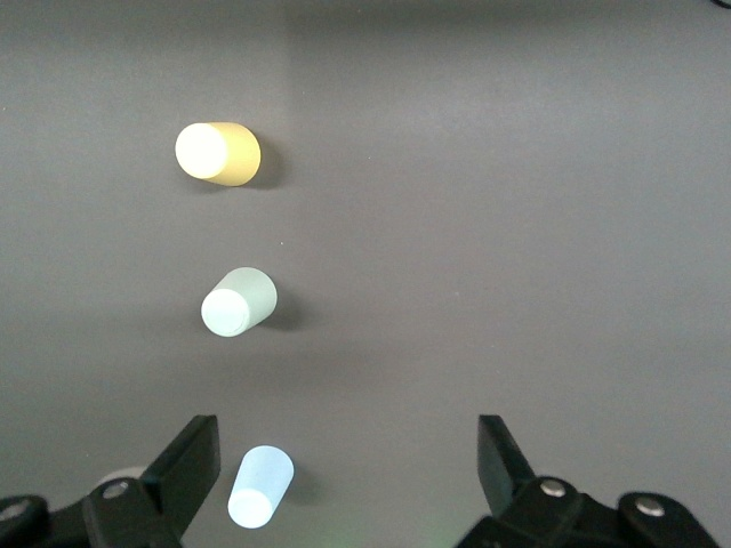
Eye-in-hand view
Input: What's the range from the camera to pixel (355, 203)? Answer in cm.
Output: about 54.8 cm
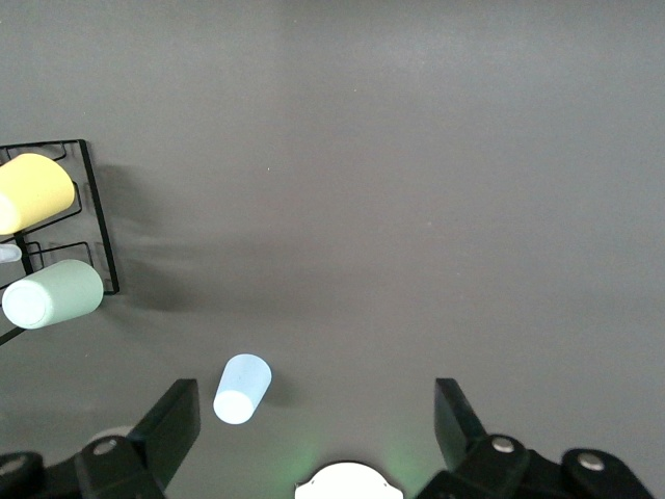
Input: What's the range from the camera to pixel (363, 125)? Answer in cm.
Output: about 52.1 cm
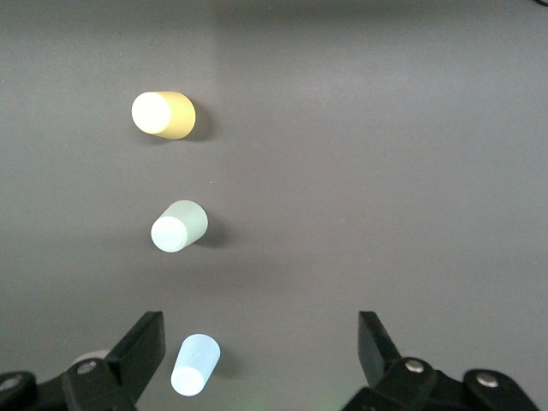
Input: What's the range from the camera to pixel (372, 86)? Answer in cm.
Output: about 51.9 cm
